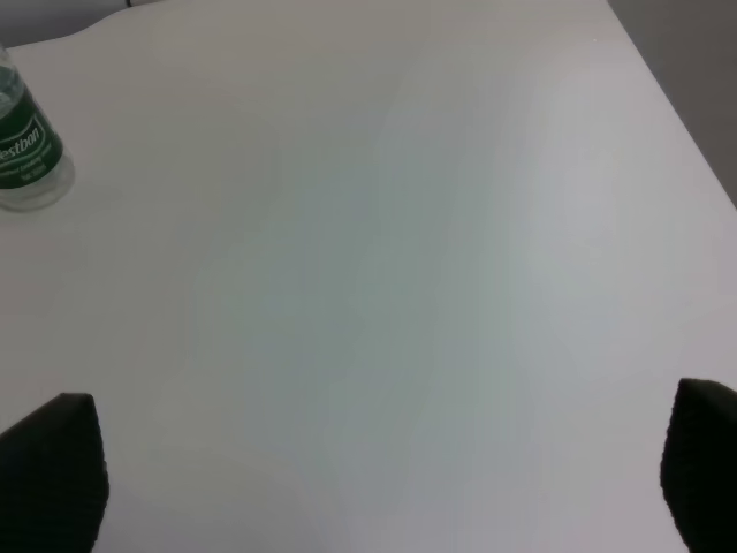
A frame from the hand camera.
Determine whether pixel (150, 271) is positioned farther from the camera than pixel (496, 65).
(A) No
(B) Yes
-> (A) No
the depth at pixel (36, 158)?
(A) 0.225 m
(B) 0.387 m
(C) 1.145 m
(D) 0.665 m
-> (B) 0.387 m
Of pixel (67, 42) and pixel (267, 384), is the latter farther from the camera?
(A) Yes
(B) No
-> (B) No
